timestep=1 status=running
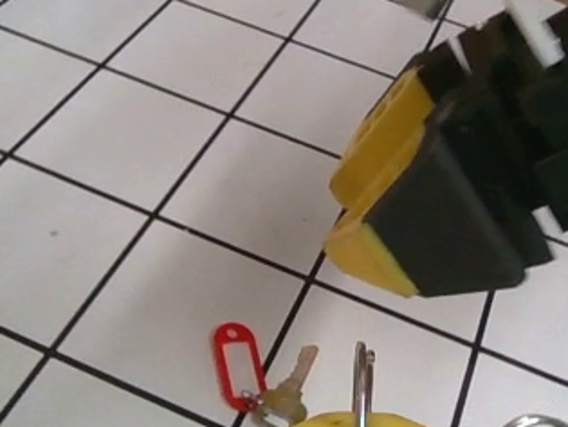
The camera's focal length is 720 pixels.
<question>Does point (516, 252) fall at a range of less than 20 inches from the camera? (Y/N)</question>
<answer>Y.</answer>
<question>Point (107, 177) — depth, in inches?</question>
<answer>In this image, the depth of point (107, 177) is roughly 17.4 inches.</answer>
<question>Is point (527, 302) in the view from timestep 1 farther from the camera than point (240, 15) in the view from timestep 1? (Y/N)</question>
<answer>N.</answer>
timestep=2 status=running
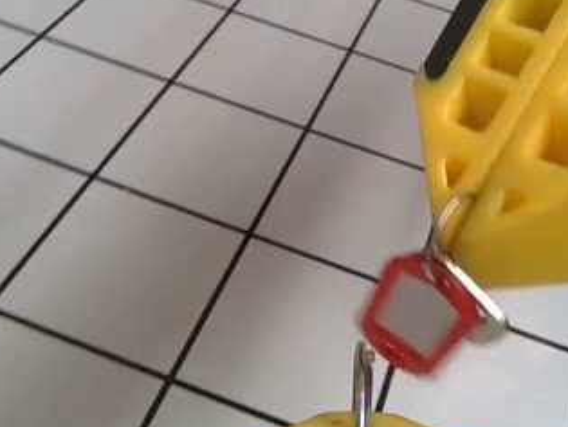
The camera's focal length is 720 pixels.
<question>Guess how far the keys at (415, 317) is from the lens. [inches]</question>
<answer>In camera coordinates, the keys at (415, 317) have a depth of 5.4 inches.</answer>
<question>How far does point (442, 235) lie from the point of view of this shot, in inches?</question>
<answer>Relative to the camera, point (442, 235) sits at a depth of 5.2 inches.</answer>
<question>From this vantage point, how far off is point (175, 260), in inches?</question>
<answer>Point (175, 260) is at a depth of 15.7 inches.</answer>
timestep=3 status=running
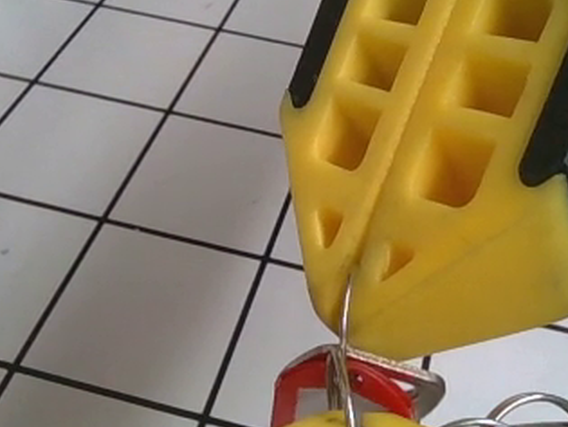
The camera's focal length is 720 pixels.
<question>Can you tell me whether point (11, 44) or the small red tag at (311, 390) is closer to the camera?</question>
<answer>Between the small red tag at (311, 390) and point (11, 44), the nearer to the camera turns out to be the small red tag at (311, 390).</answer>
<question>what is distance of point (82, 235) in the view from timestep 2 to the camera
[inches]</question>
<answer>Point (82, 235) in the view from timestep 2 is at a depth of 15.9 inches.</answer>
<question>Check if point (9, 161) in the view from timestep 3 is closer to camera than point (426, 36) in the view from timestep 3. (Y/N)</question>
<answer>N.</answer>
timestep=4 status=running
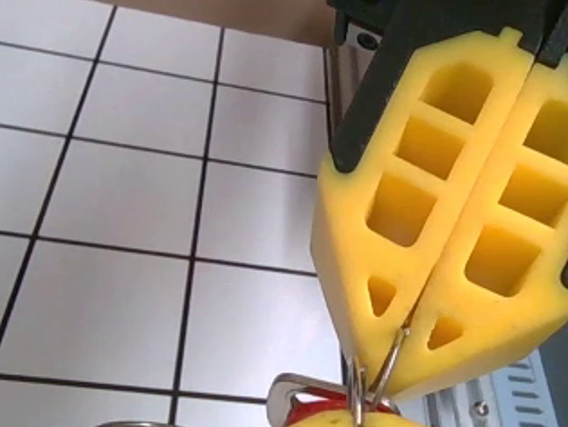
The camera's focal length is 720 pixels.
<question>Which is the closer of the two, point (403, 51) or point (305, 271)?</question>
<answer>In this photo, of point (403, 51) and point (305, 271), the one closer to the camera is point (403, 51).</answer>
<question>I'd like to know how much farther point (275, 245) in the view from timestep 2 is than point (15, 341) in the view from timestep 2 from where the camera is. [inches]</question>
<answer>The offset in depth of point (275, 245) in the view from timestep 2 relative to point (15, 341) in the view from timestep 2 is 2.2 inches.</answer>
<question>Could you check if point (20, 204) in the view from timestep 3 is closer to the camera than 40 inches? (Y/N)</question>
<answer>Y.</answer>
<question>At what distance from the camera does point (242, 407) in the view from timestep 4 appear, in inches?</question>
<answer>The estimated depth of point (242, 407) in the view from timestep 4 from the camera is 16.2 inches.</answer>
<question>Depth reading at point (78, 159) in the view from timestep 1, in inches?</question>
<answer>Looking through the camera, point (78, 159) in the view from timestep 1 is about 17.7 inches away.</answer>
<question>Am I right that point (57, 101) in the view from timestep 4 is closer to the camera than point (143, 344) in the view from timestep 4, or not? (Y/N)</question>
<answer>N.</answer>
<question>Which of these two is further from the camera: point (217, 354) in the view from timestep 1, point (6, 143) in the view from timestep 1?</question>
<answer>Between point (217, 354) in the view from timestep 1 and point (6, 143) in the view from timestep 1, the more distant from the lens is point (6, 143) in the view from timestep 1.</answer>
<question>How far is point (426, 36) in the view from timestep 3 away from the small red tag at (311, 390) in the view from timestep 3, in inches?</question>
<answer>Point (426, 36) in the view from timestep 3 and the small red tag at (311, 390) in the view from timestep 3 are 2.2 inches apart.</answer>
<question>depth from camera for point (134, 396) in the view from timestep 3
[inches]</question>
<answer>From the lens, point (134, 396) in the view from timestep 3 is about 14.1 inches away.</answer>
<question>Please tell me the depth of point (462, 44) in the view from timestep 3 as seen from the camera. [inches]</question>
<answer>The depth of point (462, 44) in the view from timestep 3 is 4.0 inches.</answer>
